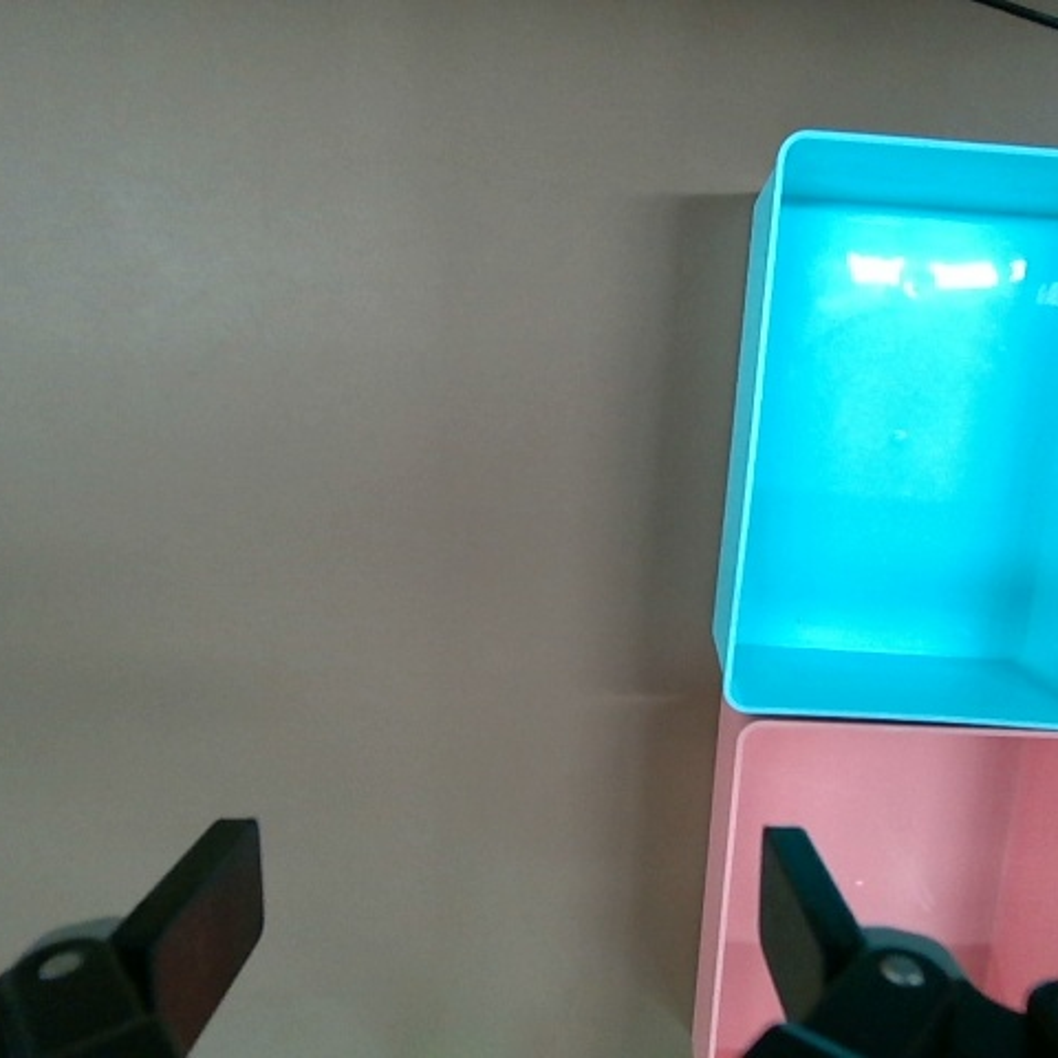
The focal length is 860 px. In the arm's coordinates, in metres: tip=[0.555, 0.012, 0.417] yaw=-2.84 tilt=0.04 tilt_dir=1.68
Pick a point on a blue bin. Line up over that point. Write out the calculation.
Blue bin: at (743, 444)
Spot straight below the gripper: (556, 527)
Gap right in the image: about 0.110 m
Gap up in the image: about 0.059 m
Image right, in the arm's axes = (cos(yaw), sin(yaw)) = (cos(-2.84), sin(-2.84)) = (-0.955, -0.297)
Image up, in the arm's axes = (-sin(yaw), cos(yaw)) = (0.297, -0.955)
Move = gap right * image right + gap up * image up = 0.110 * (-0.955, -0.297) + 0.059 * (0.297, -0.955) = (-0.088, -0.089) m
Target = tip + move = (0.555, 0.012) + (-0.088, -0.089) = (0.467, -0.077) m
Distance to move = sqrt((-0.088)^2 + (-0.089)^2) = 0.125 m
Lined up before moving (within 0.02 m)? 0.125 >= 0.02, so no
